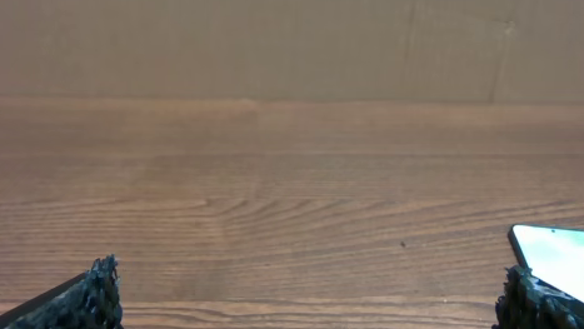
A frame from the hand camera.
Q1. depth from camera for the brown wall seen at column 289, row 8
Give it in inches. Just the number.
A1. 21.1

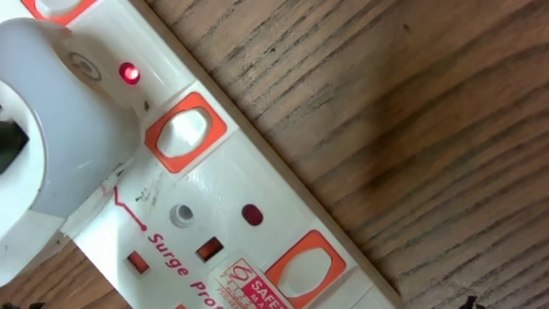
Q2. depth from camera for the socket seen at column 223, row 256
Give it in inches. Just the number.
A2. 4.9

